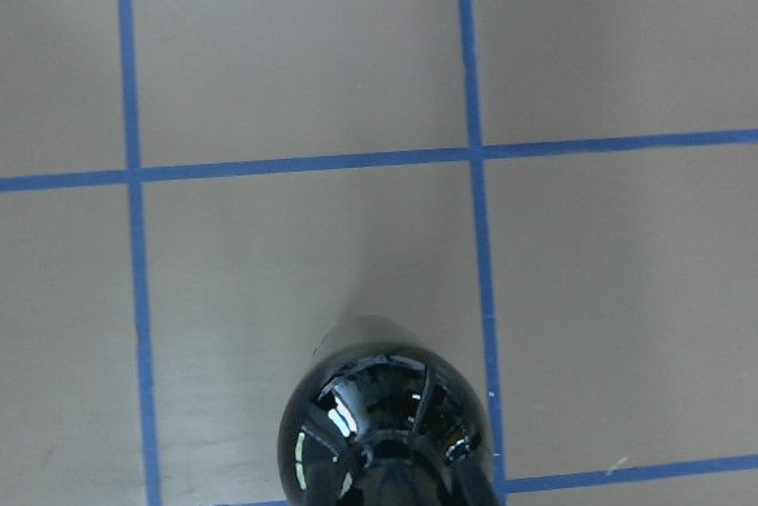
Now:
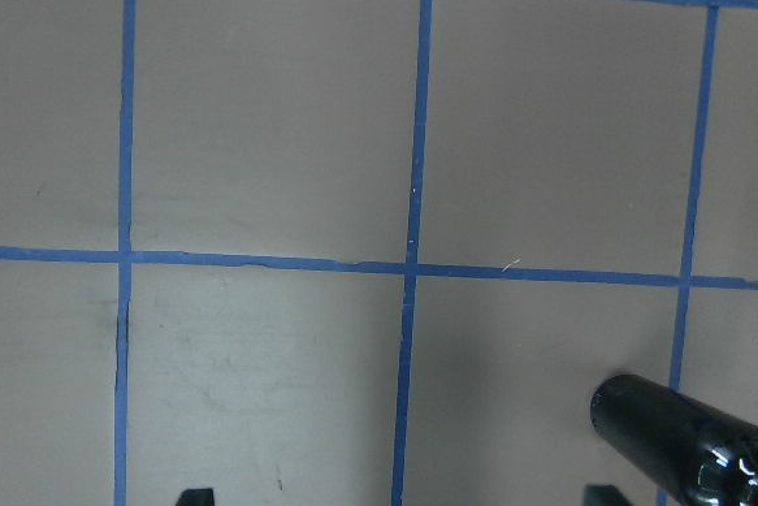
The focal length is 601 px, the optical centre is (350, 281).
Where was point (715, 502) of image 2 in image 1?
out of view
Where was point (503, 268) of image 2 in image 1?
[608, 471]
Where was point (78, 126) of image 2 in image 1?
[88, 373]
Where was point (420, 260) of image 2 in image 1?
[509, 476]
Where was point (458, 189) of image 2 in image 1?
[541, 385]
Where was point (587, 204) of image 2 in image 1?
[693, 382]
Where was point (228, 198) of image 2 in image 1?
[272, 433]
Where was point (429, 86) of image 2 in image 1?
[491, 272]
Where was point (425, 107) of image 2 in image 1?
[490, 296]
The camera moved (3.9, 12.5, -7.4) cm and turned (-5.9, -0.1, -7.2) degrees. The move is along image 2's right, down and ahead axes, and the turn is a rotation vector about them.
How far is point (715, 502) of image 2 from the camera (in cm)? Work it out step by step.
In image 1: out of view, so can't triangulate
Depth ≈ 37.4 cm
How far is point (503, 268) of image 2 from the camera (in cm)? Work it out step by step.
In image 1: (608, 471)
Lens distortion: small
Without the rotation = (608, 471) rotated by (5.9, 0.1, 7.2) degrees = (580, 435)
Disparity in y = 435 − 268 = 167 px
Pixels from centre = 435 − 281 = 154 px
Depth = (focal length × move down − pixels from centre × move ahead) ÷ disparity = (601 × 12.5 − 154 × (-7.4)) ÷ 167 = (7512.5 − (-1139.6)) ÷ 167 = 8652.1 ÷ 167 = 51.8 cm
